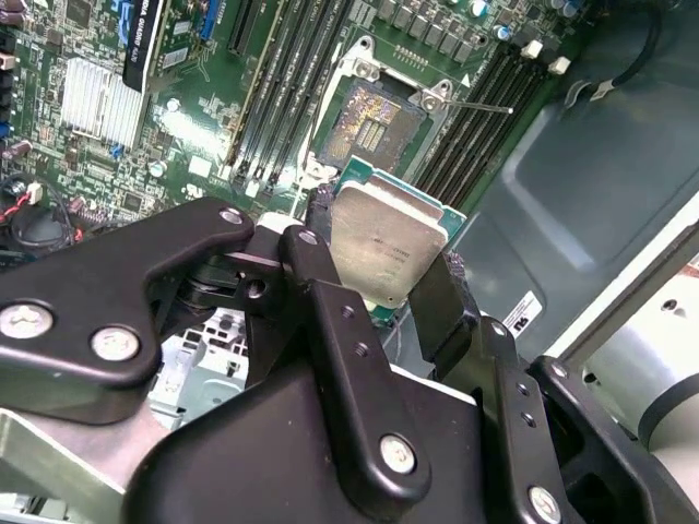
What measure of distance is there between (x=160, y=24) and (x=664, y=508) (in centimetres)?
23.1

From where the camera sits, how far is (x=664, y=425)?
317mm

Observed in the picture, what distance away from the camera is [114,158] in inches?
11.24

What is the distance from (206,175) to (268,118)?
6.0 centimetres

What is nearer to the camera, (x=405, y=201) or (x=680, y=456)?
(x=405, y=201)

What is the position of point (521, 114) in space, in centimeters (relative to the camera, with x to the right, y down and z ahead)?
(11.1, -9.3, 27.5)

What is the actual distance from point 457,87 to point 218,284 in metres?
0.223

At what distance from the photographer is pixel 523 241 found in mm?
248

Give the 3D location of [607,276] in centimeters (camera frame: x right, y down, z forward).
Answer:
(11.1, 0.8, 18.3)

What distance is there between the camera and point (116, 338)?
0.062 m

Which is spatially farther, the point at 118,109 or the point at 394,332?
the point at 394,332

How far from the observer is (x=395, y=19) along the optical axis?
0.243 meters

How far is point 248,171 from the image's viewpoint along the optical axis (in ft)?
0.940

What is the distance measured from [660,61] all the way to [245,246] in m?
0.217

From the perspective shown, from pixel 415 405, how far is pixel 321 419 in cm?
2.2

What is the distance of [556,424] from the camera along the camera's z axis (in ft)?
0.345

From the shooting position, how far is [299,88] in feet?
0.870

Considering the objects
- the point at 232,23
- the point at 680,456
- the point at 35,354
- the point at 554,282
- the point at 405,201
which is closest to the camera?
the point at 35,354

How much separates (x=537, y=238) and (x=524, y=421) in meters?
0.174

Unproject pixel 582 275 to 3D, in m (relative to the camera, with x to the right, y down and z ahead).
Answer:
(0.108, 0.008, 0.198)

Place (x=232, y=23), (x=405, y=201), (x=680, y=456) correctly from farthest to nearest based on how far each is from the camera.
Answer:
(x=680, y=456), (x=232, y=23), (x=405, y=201)

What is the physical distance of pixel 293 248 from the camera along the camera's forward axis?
0.105 metres

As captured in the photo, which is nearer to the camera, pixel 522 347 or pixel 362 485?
pixel 362 485
